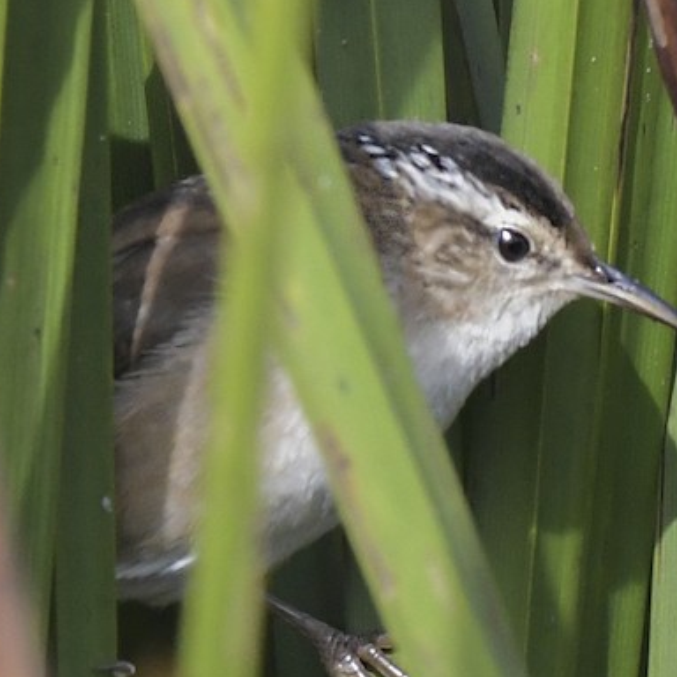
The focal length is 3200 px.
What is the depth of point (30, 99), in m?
0.228
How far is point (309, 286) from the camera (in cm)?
19.1
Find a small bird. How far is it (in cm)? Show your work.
Position in the image: (443, 297)
Opposite edges: (117, 529), (540, 170)
Apparent size = sqrt((540 - 117)**2 + (529 - 170)**2) = 555 px
Actual size ~ 5.4 cm
Depth = focal length * actual size / apparent size = 3200 * 5.4 / 555 = 31.1 cm
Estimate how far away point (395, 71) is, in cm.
27.2
